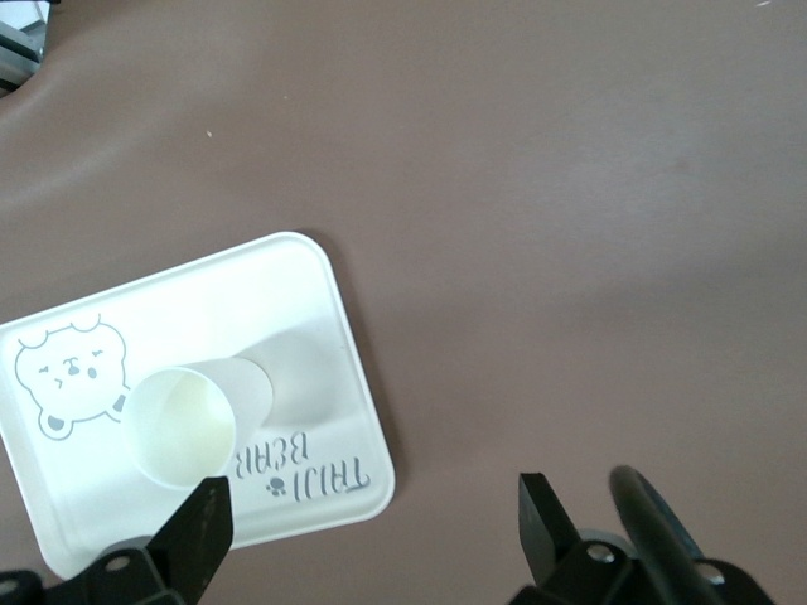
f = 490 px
Which vertical edge of the picture, right or left, is furthest from the bear-print tray at (259, 301)?
Answer:
right
Does moving the cup to the image centre require decreasing its x-coordinate?
Answer:
no
